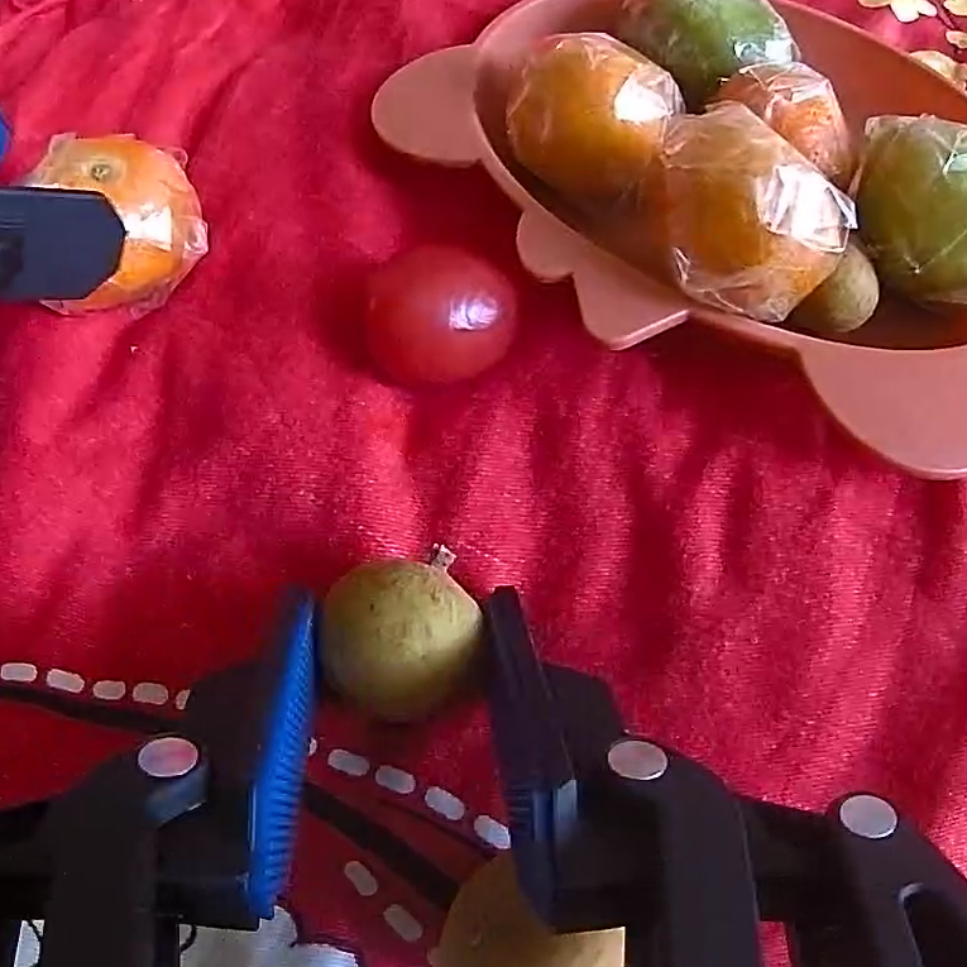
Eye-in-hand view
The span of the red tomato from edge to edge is 2.9 cm.
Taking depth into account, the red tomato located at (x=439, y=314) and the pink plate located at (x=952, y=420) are 9.4 cm apart.
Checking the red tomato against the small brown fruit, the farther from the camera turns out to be the red tomato.
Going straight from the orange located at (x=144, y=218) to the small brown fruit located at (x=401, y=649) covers 10.3 cm.
